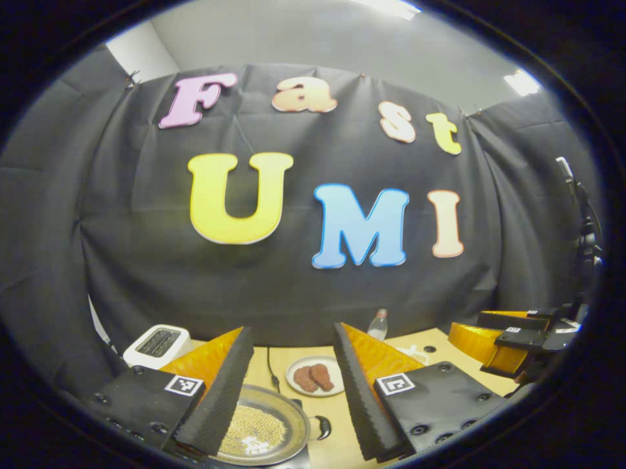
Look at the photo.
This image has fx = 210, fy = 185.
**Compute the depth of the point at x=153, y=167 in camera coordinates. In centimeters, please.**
Roughly 55.8 cm.

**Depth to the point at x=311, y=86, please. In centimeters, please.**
Somewhere near 76.6 cm.

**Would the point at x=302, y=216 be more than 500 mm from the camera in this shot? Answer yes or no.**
yes

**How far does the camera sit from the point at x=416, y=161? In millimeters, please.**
Around 801 mm.

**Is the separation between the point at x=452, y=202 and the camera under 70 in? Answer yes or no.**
yes

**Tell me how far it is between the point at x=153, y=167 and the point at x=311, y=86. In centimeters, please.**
Estimated: 81.5 cm.

